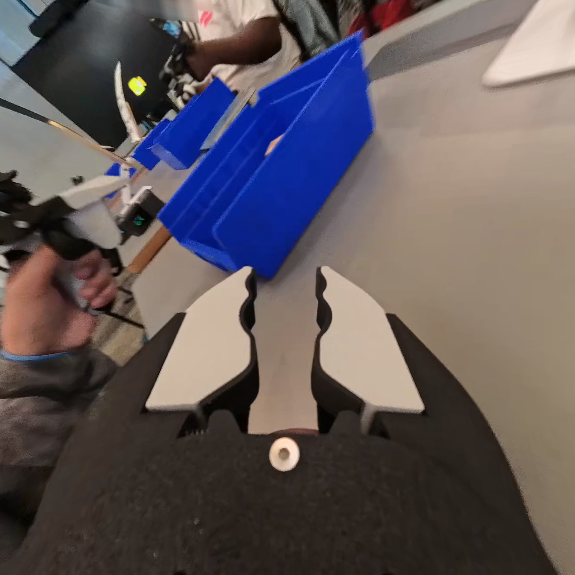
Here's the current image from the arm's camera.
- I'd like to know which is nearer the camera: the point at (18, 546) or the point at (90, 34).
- the point at (18, 546)
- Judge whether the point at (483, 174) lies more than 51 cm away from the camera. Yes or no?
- no
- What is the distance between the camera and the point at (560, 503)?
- 10.8 cm
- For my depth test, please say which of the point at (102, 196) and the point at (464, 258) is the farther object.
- the point at (102, 196)
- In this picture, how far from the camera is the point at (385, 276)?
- 21.5 cm
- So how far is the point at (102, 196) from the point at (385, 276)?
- 27.3 cm
